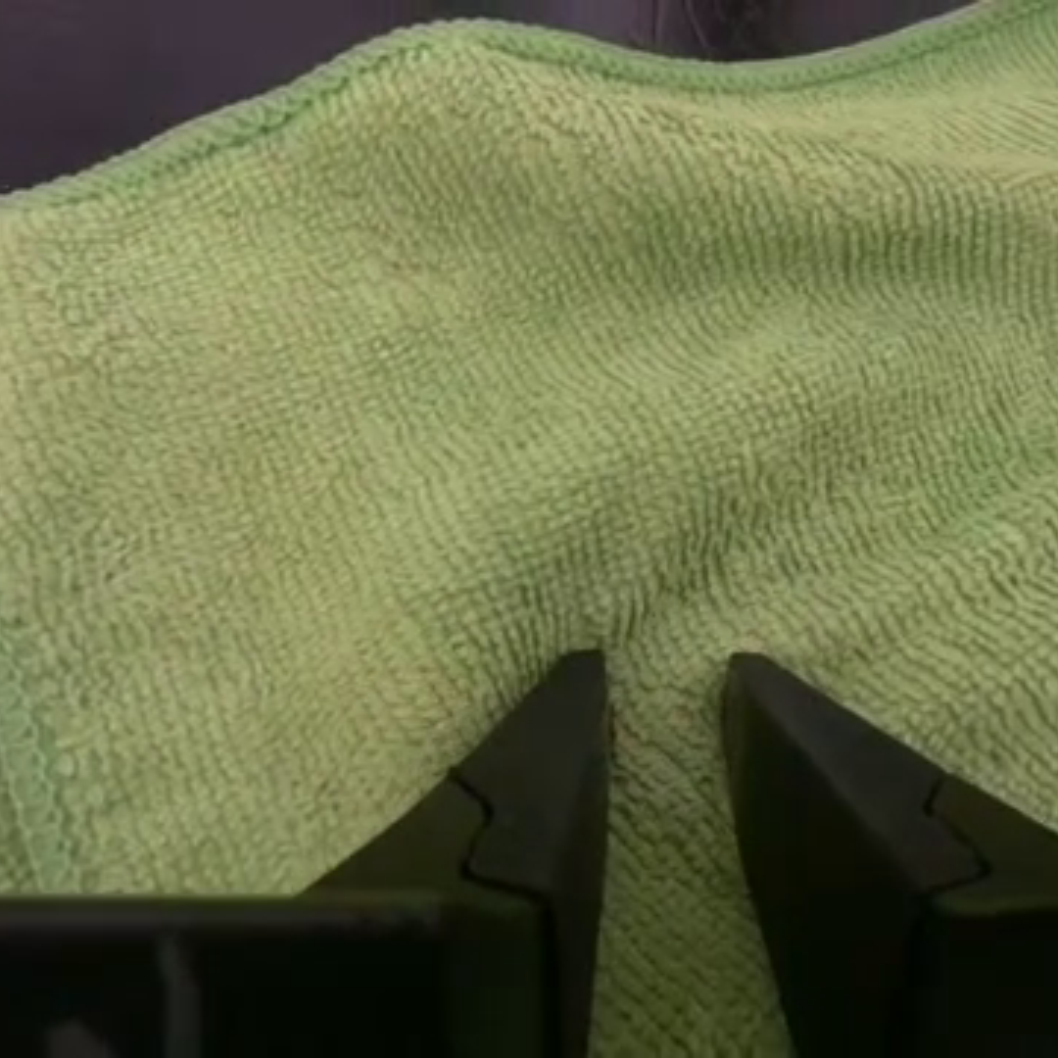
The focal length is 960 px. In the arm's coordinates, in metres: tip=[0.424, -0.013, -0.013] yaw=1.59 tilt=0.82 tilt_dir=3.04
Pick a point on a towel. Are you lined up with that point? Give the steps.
Towel: at (659, 630)
Where the gripper would land if lowered vertically: (669, 703)
Offset right in the picture ≈ -0.002 m
Offset up in the picture ≈ 0.007 m
Picture right, in the arm's axes = (cos(yaw), sin(yaw)) = (cos(1.59), sin(1.59)) = (-0.019, 1.000)
Picture up, in the arm's axes = (-sin(yaw), cos(yaw)) = (-1.000, -0.019)
Move = offset right × picture right + offset up × picture up = -0.002 × (-0.019, 1.000) + 0.007 × (-1.000, -0.019) = (-0.007, -0.002) m
Goal = tip + move = (0.424, -0.013) + (-0.007, -0.002) = (0.417, -0.015) m
Distance to move = √((-0.007)² + (-0.002)²) = 0.007 m
Lined up (within 0.02 m)? 0.007 < 0.02, so yes
